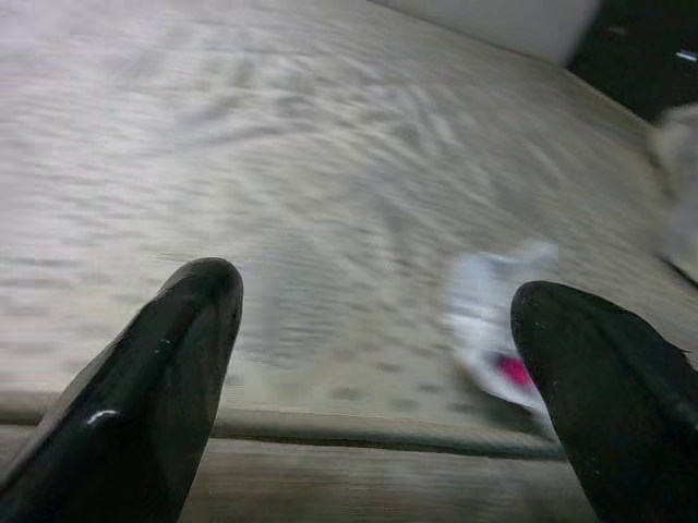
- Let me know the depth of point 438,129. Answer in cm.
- 52.5 cm
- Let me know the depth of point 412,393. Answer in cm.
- 20.6 cm
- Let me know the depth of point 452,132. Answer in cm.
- 52.9 cm
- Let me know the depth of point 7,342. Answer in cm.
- 16.6 cm
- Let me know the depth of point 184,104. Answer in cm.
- 36.7 cm
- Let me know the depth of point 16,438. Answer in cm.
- 14.7 cm
